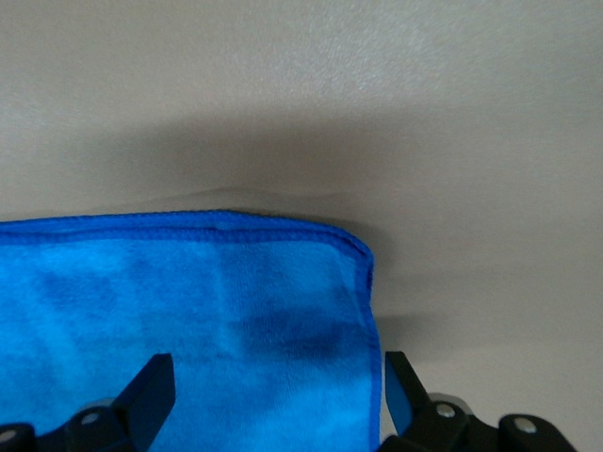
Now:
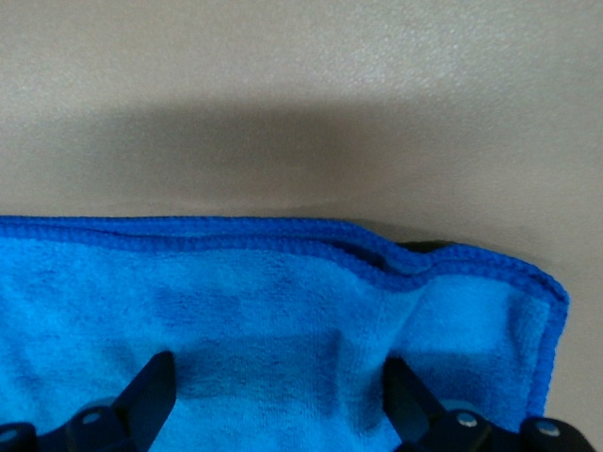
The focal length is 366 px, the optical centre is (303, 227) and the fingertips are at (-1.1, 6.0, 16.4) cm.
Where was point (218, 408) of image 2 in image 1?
[109, 370]
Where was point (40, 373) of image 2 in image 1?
out of view
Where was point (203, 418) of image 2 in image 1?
[99, 380]
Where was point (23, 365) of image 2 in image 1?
out of view
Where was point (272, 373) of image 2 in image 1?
[145, 337]
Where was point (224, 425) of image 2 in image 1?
[117, 385]
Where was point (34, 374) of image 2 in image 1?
out of view
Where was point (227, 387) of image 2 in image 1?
[114, 352]
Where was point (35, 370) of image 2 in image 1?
out of view
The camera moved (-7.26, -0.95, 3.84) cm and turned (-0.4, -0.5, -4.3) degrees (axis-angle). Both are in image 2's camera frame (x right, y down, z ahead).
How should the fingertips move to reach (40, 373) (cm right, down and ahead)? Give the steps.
In image 1: out of view, so can't triangulate
Depth ≈ 15.0 cm
Right of the camera ≈ -10.9 cm
Down from the camera ≈ 6.1 cm
From the fingertips = (right, down, depth) − fingertips = (-10.9, 6.1, 15.0) − (-1.1, 6.0, 16.4) = (-9.8, 0.1, -1.4) cm
Between the fingers? no
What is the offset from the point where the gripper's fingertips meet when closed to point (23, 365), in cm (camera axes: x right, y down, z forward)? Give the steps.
In image 1: out of view, so can't triangulate
Depth ≈ 15.0 cm
Right of the camera ≈ -11.7 cm
Down from the camera ≈ 5.7 cm
From the fingertips = (right, down, depth) − fingertips = (-11.7, 5.7, 15.0) − (-1.1, 6.0, 16.4) = (-10.6, -0.3, -1.4) cm
Between the fingers? no
